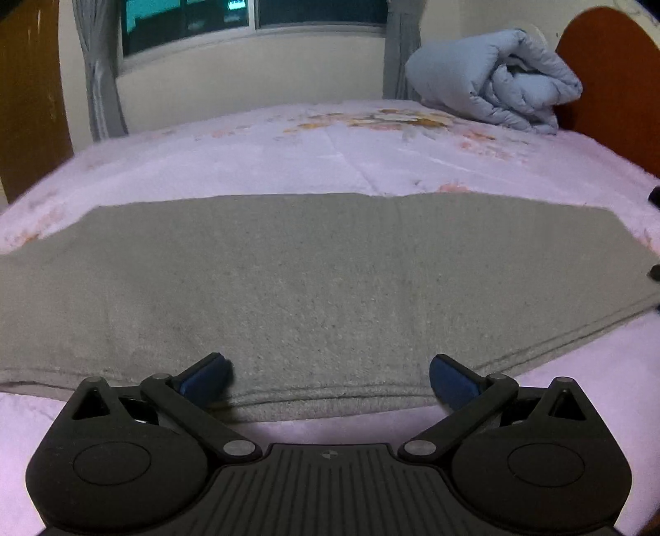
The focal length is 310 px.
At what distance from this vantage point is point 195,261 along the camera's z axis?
0.652ft

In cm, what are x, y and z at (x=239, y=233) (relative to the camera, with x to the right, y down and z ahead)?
(-6.9, -3.9, 22.3)

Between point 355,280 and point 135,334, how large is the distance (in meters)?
0.13

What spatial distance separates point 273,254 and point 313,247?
0.03 m

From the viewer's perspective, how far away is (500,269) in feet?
0.62

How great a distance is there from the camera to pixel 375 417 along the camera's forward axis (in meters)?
0.12

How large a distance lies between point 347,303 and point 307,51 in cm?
174.7

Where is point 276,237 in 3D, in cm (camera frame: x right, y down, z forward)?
(-3.9, -3.4, 21.8)

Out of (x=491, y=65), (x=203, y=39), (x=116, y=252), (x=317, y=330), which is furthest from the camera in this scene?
(x=203, y=39)

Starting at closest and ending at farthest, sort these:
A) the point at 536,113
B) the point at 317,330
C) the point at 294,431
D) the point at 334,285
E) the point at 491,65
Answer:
the point at 294,431
the point at 317,330
the point at 334,285
the point at 491,65
the point at 536,113

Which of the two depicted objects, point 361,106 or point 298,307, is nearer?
point 298,307

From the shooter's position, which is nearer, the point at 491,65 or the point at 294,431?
the point at 294,431

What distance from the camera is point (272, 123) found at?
691 mm

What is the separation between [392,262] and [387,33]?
1.82 meters

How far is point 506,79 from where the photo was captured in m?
0.65

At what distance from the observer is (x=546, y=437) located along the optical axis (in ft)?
0.18

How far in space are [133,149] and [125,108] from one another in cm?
104.0

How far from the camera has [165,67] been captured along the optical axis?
121.0 centimetres

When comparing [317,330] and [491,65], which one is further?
[491,65]

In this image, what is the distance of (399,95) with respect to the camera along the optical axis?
1.47 metres

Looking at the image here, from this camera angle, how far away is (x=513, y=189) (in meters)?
0.32

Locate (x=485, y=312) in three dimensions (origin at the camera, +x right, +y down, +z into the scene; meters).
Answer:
(0.089, 0.016, 0.162)

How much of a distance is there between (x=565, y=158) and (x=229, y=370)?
2.557 ft
